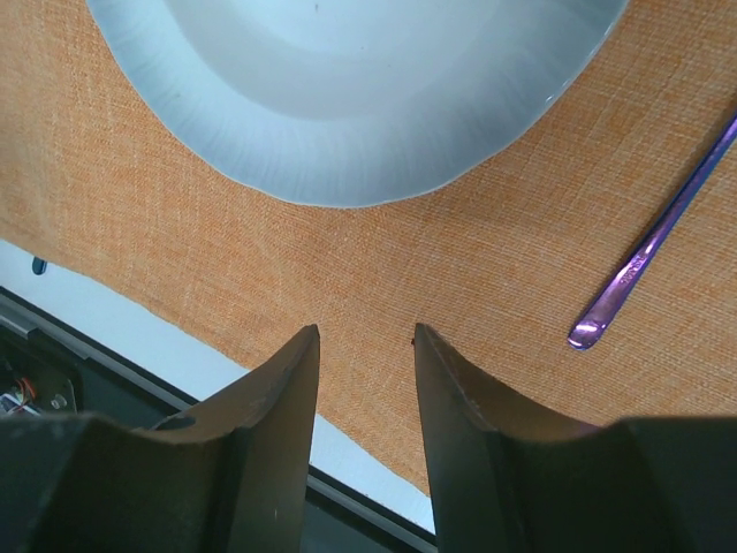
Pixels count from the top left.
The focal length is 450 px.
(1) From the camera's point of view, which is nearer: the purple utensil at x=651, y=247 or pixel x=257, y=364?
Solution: The purple utensil at x=651, y=247, I think.
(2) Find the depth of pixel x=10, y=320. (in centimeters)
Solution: 41.4 cm.
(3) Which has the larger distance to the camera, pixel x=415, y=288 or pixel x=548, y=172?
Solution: Pixel x=415, y=288 is further.
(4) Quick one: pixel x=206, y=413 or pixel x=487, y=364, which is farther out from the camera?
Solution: The farther one is pixel x=487, y=364.
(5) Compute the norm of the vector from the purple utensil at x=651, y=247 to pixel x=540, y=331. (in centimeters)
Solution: Straight line: 5.6 cm.
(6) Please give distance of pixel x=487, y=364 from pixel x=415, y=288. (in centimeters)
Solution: Around 5.1 cm, point to point.
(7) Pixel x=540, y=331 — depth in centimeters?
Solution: About 20.0 cm from the camera.
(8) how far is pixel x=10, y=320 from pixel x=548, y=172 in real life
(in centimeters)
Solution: ~47.7 cm
